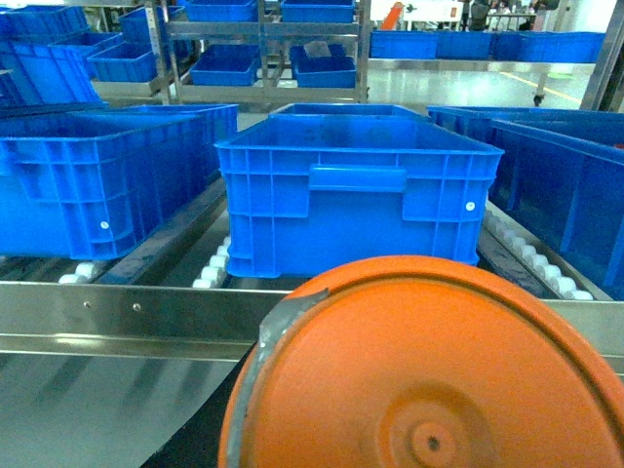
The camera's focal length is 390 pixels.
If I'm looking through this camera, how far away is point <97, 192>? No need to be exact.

around 0.49 m

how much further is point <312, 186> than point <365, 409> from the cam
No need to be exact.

around 0.33 m

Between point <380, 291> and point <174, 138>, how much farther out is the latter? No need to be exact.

around 0.58 m

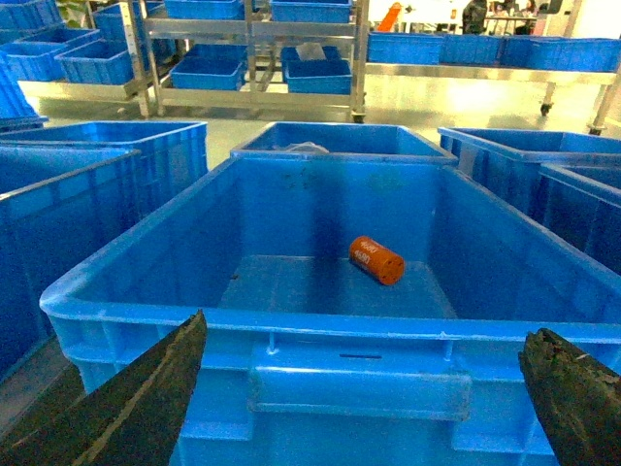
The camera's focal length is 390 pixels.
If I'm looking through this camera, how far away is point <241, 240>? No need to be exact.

around 0.59 m

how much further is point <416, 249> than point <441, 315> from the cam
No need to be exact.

around 0.12 m

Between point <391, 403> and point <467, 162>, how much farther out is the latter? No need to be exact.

around 0.64 m

